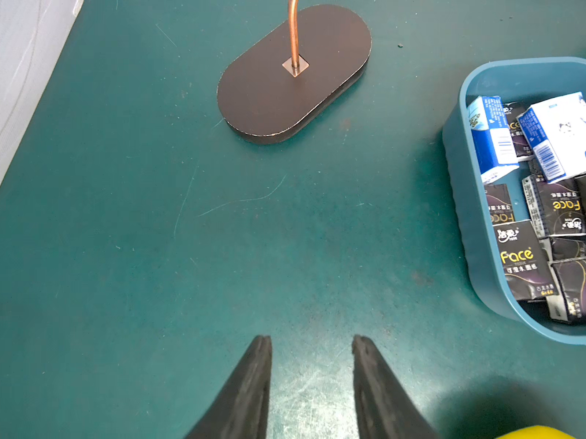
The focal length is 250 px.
[request] is the spot at pixel (351, 339) further away than 10 centimetres from cam
Answer yes or no.
[reply] Yes
[request] Looking at this photo, is the spot at pixel (109, 178) or the spot at pixel (499, 78) farther from where the picture was taken?
[reply] The spot at pixel (109, 178)
[request] Tell me how far into the scene the spot at pixel (60, 115) sits, measured from the camera. (Unit: centimetres) No need to be exact. Write numbers in words.
[reply] Thirty-four centimetres
[request] How far would I have to move to get from the spot at pixel (201, 90) to the spot at pixel (499, 78) in a straight line? (Unit: centimetres) No need to be exact. Write numbers in words.
[reply] Thirty-five centimetres
[request] Checking: how far is the spot at pixel (295, 72) from my camera right now? (Unit: centimetres) No need to be exact. Write numbers in words.
[reply] Thirty centimetres
[request] Let me know whether the spot at pixel (449, 77) is farther from the camera than 10 centimetres. Answer yes or no.
[reply] Yes
[request] What's the camera depth reading for the spot at pixel (201, 90)? (Unit: centimetres) No need to be exact. Write numbers in words.
[reply] Thirty-three centimetres
